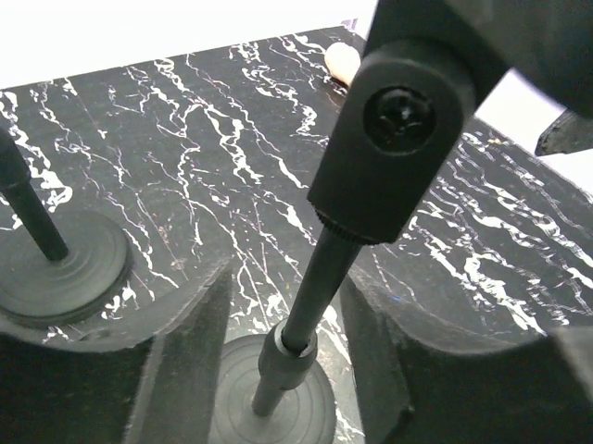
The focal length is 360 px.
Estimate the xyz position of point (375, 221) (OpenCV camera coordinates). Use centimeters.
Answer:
(1.7, -0.1, 7.0)

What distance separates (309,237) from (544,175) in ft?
1.216

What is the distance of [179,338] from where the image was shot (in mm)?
82

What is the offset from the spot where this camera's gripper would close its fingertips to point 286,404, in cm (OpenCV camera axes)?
(0.0, 11.7, 12.3)

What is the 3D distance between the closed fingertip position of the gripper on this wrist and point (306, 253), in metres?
0.212

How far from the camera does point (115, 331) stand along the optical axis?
0.246 ft

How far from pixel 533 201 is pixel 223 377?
1.436ft

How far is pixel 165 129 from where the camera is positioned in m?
0.443

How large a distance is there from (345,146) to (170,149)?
0.395m

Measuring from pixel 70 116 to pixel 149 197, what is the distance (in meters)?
0.166

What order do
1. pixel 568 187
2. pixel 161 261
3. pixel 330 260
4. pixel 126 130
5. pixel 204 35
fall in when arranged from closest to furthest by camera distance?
pixel 330 260
pixel 161 261
pixel 126 130
pixel 568 187
pixel 204 35

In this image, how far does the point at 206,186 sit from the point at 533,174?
1.456ft

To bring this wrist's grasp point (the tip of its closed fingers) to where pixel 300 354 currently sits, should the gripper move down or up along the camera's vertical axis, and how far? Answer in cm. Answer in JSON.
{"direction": "down", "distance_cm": 3.4}

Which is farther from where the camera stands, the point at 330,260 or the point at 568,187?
the point at 568,187

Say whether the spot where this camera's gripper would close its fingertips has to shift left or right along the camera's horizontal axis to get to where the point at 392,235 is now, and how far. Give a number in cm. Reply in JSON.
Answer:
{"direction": "right", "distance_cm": 2.2}

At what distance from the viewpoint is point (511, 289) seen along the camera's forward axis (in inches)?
14.64

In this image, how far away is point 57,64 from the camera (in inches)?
18.27

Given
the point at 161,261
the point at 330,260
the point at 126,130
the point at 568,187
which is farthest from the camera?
the point at 568,187

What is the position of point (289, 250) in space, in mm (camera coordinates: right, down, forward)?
(0, 25, 360)

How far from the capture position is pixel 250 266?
0.341m

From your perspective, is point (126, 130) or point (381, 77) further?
point (126, 130)

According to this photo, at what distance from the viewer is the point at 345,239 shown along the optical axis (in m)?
0.081

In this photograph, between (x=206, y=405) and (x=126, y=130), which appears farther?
(x=126, y=130)

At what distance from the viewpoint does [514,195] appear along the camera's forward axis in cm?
46.6

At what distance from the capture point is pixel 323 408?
0.893 ft

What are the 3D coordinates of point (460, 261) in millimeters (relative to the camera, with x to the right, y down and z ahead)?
(181, 39, 384)
